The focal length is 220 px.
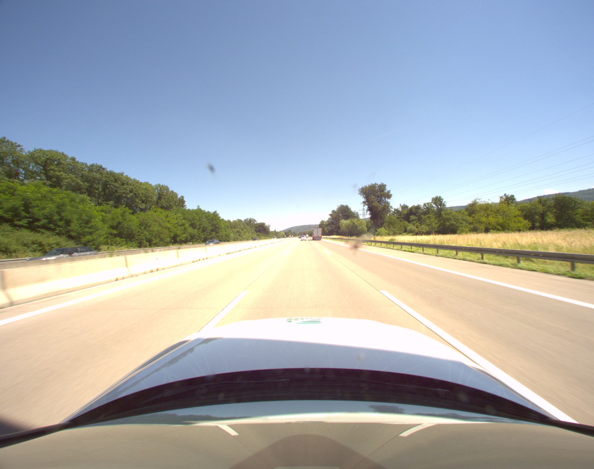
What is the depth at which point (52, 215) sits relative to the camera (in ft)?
96.8

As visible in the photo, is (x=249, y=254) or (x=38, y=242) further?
(x=38, y=242)

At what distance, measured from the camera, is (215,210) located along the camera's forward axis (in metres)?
72.7

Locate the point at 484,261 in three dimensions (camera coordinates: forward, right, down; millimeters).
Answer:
(11069, 9139, 1379)

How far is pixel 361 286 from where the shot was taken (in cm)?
640

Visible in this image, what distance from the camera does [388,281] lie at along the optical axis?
7.02 meters

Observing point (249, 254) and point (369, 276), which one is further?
point (249, 254)

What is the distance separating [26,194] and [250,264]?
124 ft

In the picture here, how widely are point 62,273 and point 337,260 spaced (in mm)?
11185

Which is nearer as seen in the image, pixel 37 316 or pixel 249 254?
pixel 37 316

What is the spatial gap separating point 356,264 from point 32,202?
41857 millimetres

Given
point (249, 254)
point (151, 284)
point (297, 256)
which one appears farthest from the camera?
point (249, 254)

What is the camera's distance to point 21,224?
1095 inches

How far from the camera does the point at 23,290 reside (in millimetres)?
5452

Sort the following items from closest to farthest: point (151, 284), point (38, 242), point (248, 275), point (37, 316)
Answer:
point (37, 316)
point (151, 284)
point (248, 275)
point (38, 242)

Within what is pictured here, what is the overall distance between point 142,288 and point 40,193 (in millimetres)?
39866

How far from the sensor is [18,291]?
17.7 feet

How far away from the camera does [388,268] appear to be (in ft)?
31.6

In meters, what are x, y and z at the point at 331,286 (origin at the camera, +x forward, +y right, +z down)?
(6.62, 0.90, 1.56)

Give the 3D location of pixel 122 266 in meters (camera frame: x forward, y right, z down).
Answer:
(8.53, -6.85, 1.27)

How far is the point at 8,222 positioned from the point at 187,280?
3942 cm

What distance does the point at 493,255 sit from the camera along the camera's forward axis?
13.6 metres

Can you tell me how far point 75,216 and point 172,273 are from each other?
3289 cm
